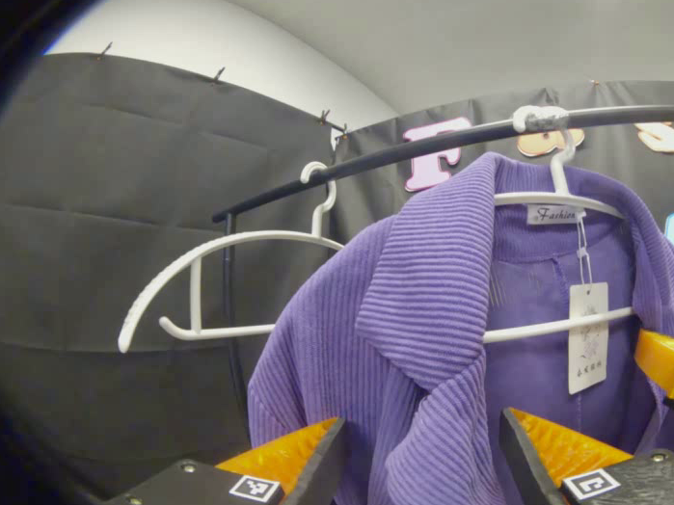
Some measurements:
Tell me the distance from the camera to the spot at x=250, y=421. In centimetres, please. Answer in a sentence.
The camera is 16.0 cm from the spot at x=250, y=421.
In the actual world, the spot at x=252, y=265 is how far from the spot at x=250, y=421, in centimetres? Tell me briefly.
approx 98.2 cm
What's the range from the camera to the spot at x=252, y=265, in centimetres? Tell me briefly.
Somewhere near 110.6 cm.
Estimate depth: the spot at x=212, y=113. In centimetres, please. Answer in a sentence.
The camera is 109.0 cm from the spot at x=212, y=113.
Is the spot at x=233, y=423 more distant from the camera than 200 cm?
No.
depth of the spot at x=612, y=453
In centimetres, please. Tell me briefly.
Close to 5.2 cm.
How far is the spot at x=217, y=191 from me, looking through this camera, in centimetres? Tell me briefly.
Maybe 106.8 cm.
Tell me the distance from the viewpoint to the spot at x=473, y=306. In centimetres, please. Tell me briefly.
About 11.7 cm from the camera.
